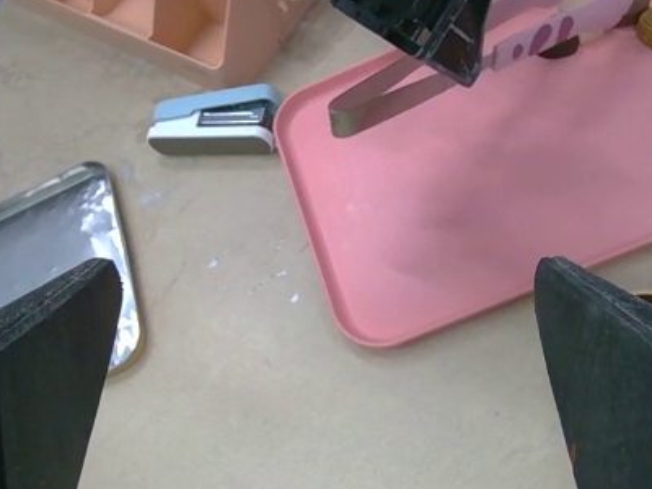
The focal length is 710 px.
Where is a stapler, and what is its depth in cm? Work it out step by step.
Position in the image: (211, 123)
Endpoints: (213, 92), (213, 154)
Size in pixels = 154 - 92 = 62 px
Real size ≈ 4.9 cm
Depth = focal length * real size / size in pixels = 710 * 4.9 / 62 = 56.1 cm
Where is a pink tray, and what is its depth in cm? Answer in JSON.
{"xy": [610, 145], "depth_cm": 47.1}
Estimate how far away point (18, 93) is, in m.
0.663
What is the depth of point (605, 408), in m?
0.111
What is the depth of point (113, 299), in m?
0.146
